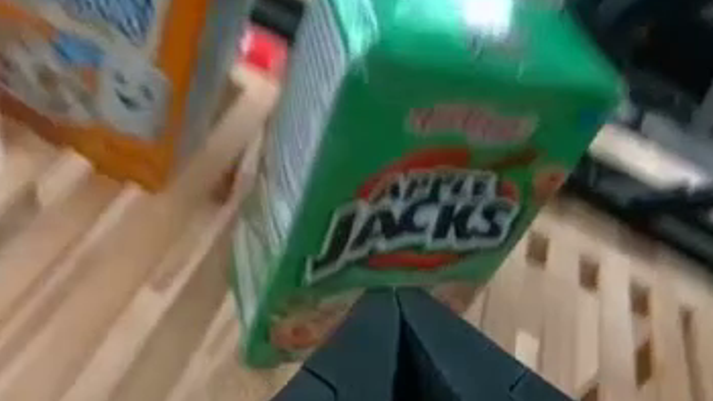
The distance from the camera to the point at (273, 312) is 19 cm.
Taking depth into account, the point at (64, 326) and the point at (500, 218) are 13 cm apart.
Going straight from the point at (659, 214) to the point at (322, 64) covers 60 cm.
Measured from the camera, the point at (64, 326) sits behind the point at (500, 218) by 3 cm.
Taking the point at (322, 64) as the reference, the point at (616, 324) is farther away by 15 cm.
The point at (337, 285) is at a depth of 18 cm.
